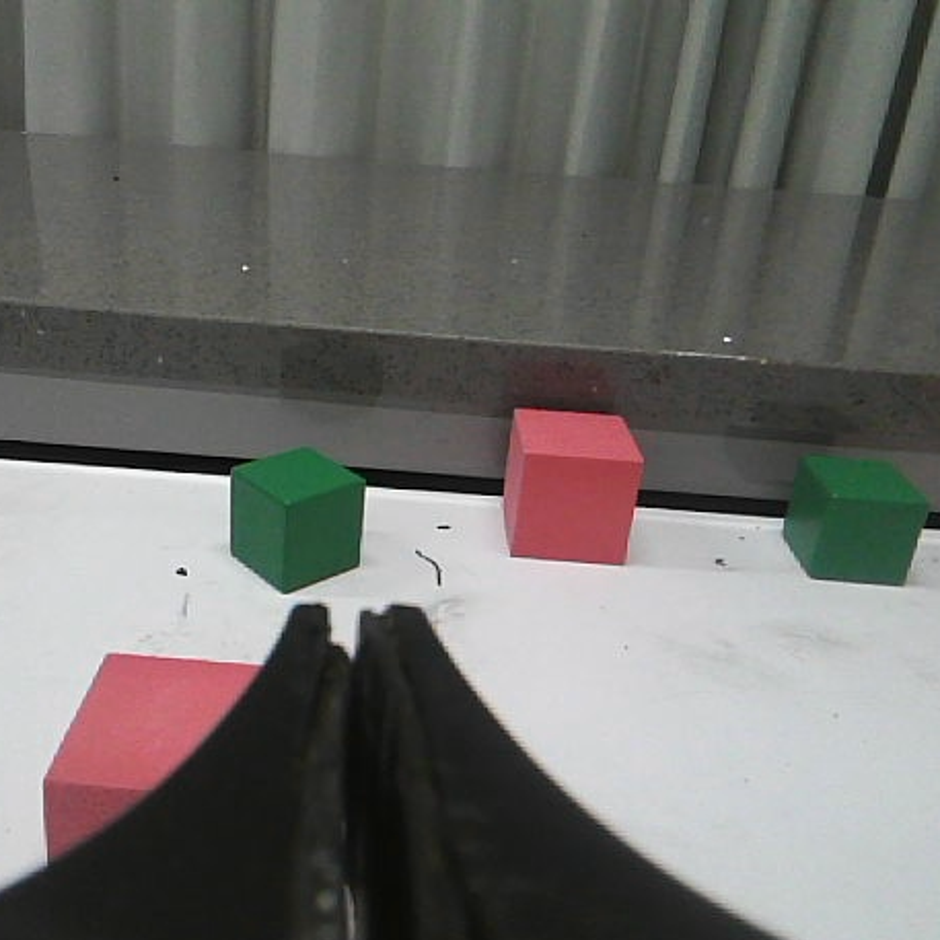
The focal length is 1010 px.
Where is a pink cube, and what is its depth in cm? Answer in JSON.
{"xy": [130, 747], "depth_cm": 29.0}
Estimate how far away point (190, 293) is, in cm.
59.7
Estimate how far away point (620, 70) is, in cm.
109.5
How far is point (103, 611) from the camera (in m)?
0.455
